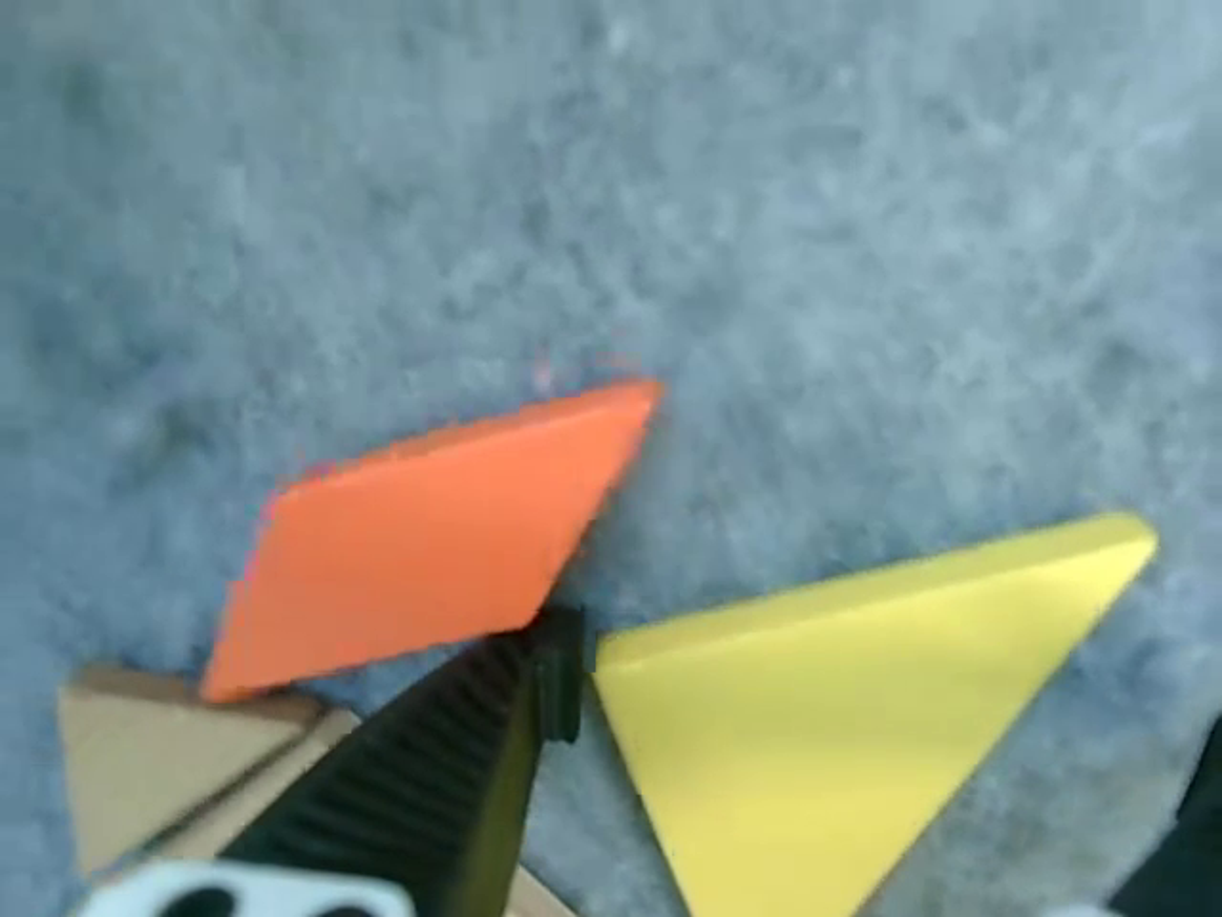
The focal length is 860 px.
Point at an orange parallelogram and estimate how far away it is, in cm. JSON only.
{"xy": [430, 537], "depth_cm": 10.3}
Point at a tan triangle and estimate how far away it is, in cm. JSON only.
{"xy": [144, 755], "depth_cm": 11.8}
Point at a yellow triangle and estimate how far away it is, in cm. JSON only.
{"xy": [860, 669], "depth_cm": 10.7}
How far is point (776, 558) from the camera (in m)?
0.11
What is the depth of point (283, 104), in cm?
9.4
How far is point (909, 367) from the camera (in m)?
0.10
